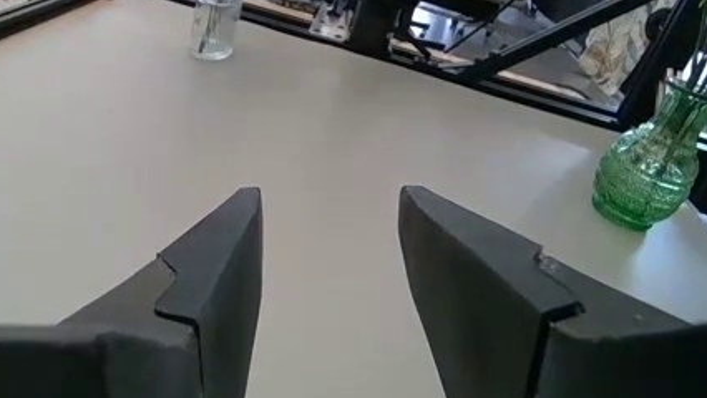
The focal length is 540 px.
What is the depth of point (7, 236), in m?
0.302
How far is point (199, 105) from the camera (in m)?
0.498
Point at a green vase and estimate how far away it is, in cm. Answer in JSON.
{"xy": [648, 165], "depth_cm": 46.6}
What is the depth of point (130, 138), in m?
0.419
